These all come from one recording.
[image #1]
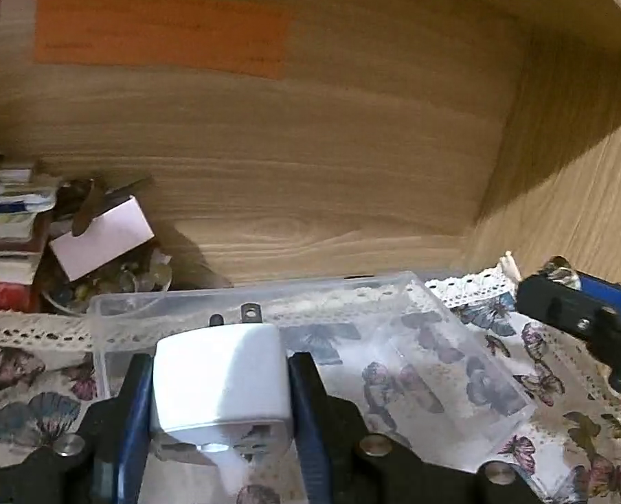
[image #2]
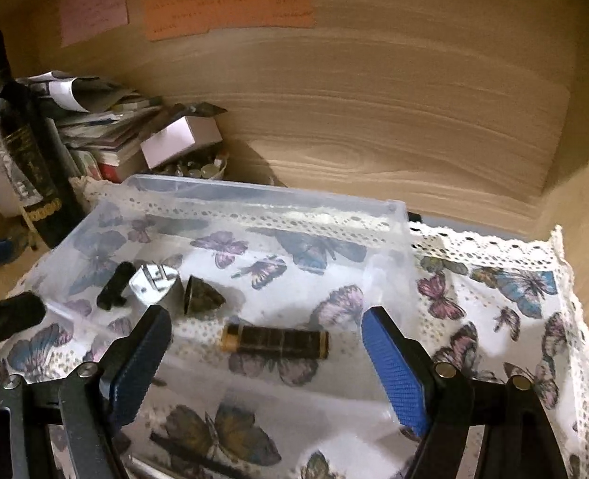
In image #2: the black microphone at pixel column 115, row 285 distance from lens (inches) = 9
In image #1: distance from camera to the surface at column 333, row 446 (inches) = 3
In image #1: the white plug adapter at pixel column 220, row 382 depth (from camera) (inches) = 4
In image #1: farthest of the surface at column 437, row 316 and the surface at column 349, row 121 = surface at column 349, row 121
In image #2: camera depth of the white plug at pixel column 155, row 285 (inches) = 8
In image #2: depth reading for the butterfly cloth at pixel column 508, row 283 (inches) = 10
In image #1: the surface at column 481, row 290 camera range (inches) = 19
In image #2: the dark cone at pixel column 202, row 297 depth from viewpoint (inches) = 8
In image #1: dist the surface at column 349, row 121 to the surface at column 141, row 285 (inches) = 10
